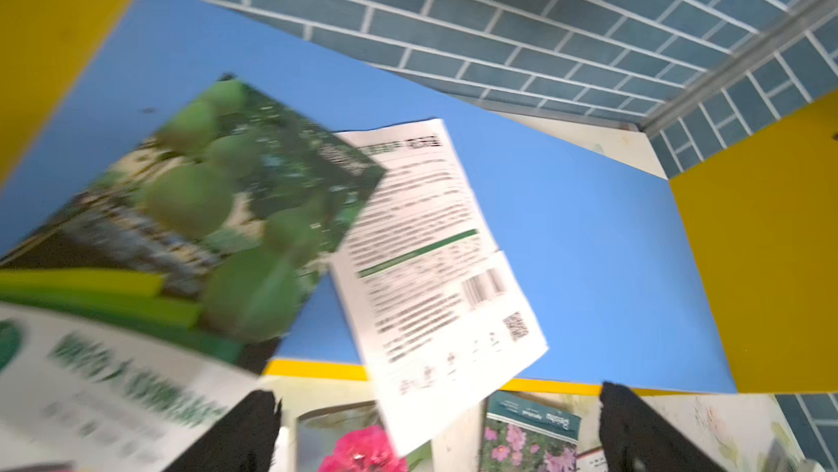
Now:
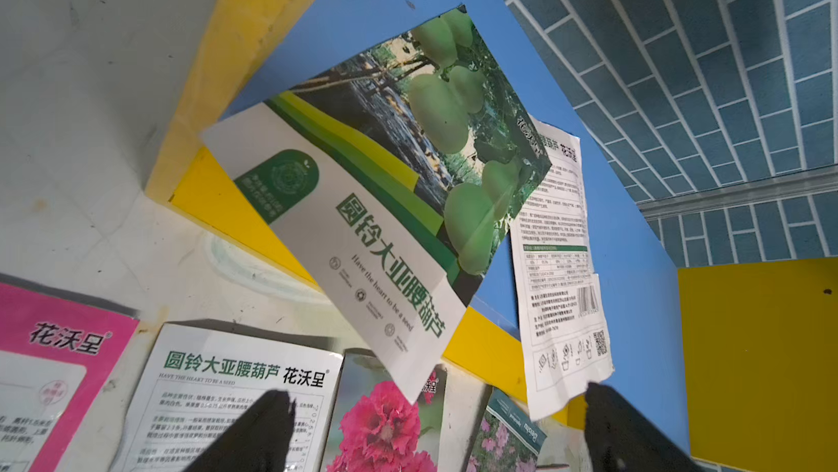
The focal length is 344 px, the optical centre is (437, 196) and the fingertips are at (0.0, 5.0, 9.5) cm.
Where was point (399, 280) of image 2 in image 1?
[144, 392]
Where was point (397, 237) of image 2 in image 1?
[136, 351]
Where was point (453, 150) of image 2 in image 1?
[212, 228]
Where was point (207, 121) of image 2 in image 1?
out of view
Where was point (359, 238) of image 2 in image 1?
[79, 375]
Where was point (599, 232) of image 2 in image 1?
[502, 201]
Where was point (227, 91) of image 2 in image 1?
out of view
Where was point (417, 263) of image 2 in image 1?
[168, 364]
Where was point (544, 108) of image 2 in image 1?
[381, 113]
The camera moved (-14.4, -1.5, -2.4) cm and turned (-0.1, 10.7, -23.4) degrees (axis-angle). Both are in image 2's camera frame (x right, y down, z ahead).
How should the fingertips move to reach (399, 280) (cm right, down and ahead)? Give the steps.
Match in image 1: (144, 392)
Lens distortion: small
Without the rotation = (144, 392) rotated by (0.1, -10.7, 23.4) degrees = (-62, 259)
Shift in x = -62 - 399 = -461 px
Pixels from centre = -62 - 437 = -499 px
Depth = (focal length * move right - pixels from centre * move ahead) / shift = (344 * (-14.4) - (-499) * (-2.4)) / (-461) = (-4953.6 - 1197.6) / (-461) = -6151.2 / (-461) = 13.3 cm
Right of the camera ~ -1.4 cm
Down from the camera ~ 3.0 cm
From the fingertips = (right, down, depth) - fingertips = (-1.4, 3.0, 13.3) - (0.0, 5.0, 9.5) = (-1.4, -2.0, 3.8) cm
Would the fingertips close on that exact spot? no
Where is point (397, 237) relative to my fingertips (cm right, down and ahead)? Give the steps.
Match in image 1: (136, 351)
Lens distortion: small
Without the rotation = (136, 351) rotated by (0.1, -10.7, 23.4) degrees = (-51, 208)
Shift in x = -51 - 397 = -448 px
Pixels from centre = -51 - 437 = -488 px
Depth = (focal length * move right - pixels from centre * move ahead) / shift = (344 * (-14.4) - (-488) * (-2.4)) / (-448) = (-4953.6 - 1171.2) / (-448) = -6124.8 / (-448) = 13.7 cm
Right of the camera = (x - centre x) * depth / focal length = (397 - 437) * 13.7 / 344 = -1.6 cm
Down from the camera = (y - centre y) * depth / focal length = (237 - 196) * 13.7 / 344 = 1.6 cm
From the fingertips = (right, down, depth) - fingertips = (-1.6, 1.6, 13.7) - (0.0, 5.0, 9.5) = (-1.6, -3.4, 4.2) cm
Would the fingertips close on that exact spot? no
